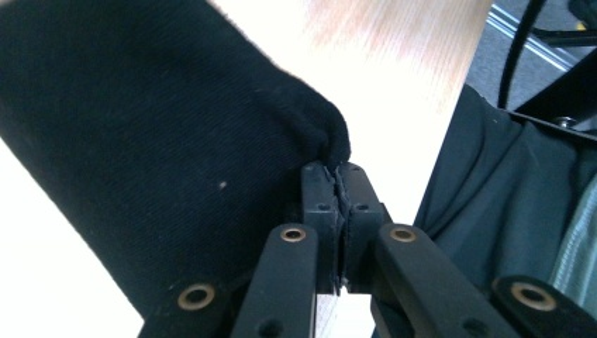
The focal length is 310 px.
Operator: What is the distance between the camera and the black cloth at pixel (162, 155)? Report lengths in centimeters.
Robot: 11.0 cm
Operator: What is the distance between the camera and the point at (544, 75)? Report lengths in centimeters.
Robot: 98.7 cm
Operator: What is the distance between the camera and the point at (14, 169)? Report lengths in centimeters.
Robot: 10.5 cm
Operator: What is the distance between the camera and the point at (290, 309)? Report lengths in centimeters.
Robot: 5.0 cm
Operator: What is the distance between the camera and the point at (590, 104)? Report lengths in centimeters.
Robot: 29.9 cm
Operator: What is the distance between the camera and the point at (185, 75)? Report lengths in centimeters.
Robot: 11.6 cm
